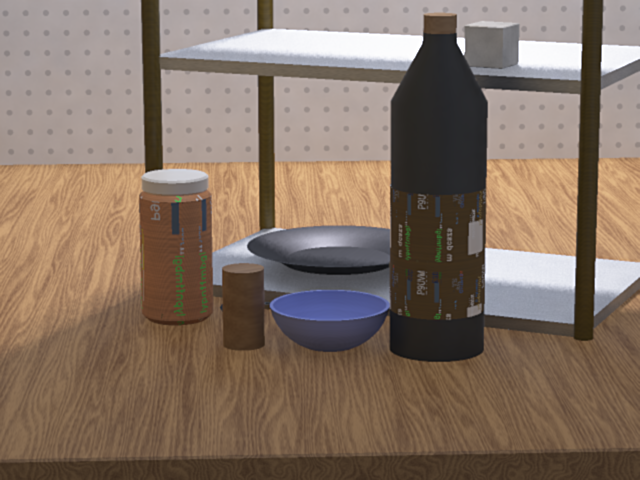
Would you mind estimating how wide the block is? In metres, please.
0.05

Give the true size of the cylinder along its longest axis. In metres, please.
0.08

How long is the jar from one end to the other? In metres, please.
0.15

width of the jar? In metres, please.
0.07

